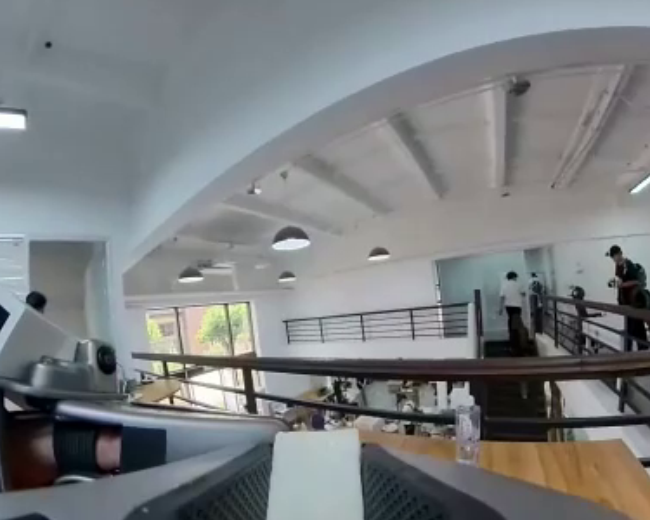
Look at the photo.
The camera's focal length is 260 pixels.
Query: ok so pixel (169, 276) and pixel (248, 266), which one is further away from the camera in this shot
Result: pixel (248, 266)
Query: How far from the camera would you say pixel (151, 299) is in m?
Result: 4.91 m
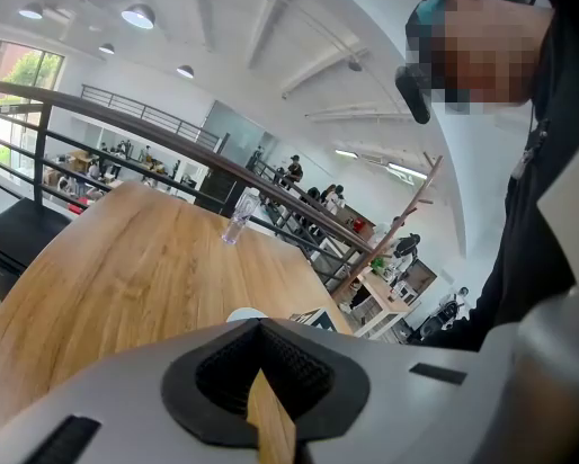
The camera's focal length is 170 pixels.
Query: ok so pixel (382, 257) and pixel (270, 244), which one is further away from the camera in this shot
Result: pixel (382, 257)
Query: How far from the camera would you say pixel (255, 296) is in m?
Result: 0.48 m
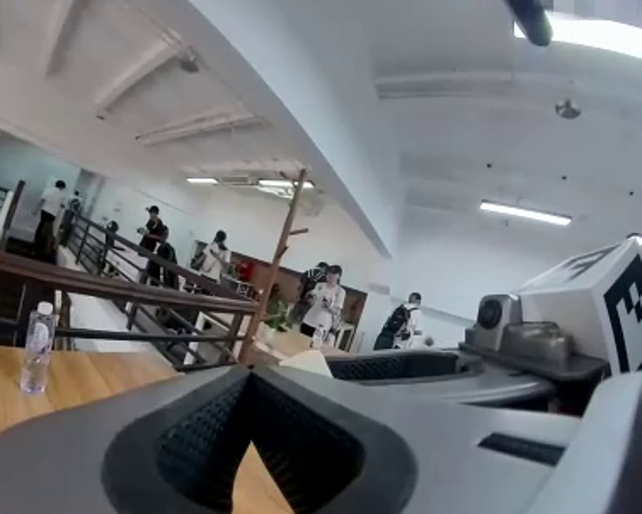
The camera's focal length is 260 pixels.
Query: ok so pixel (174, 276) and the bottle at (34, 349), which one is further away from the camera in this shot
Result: pixel (174, 276)
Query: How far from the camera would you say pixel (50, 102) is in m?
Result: 2.78 m
